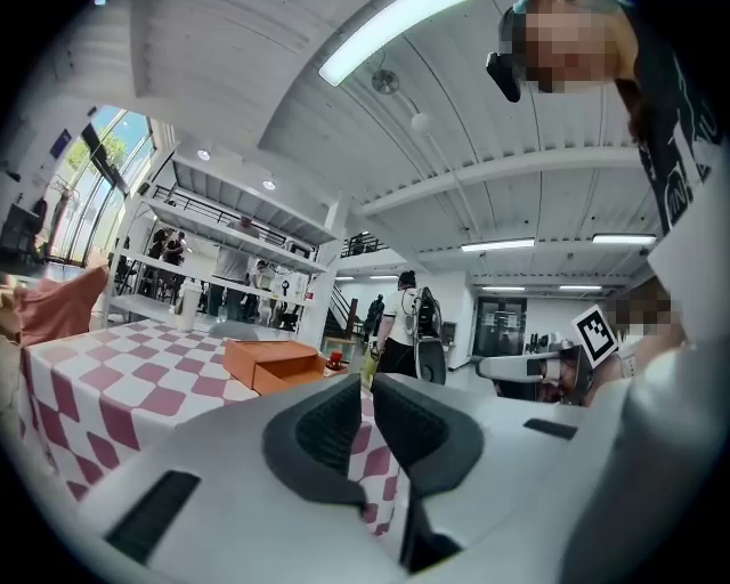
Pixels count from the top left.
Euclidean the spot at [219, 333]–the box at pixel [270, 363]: 2.2 ft
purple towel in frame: No
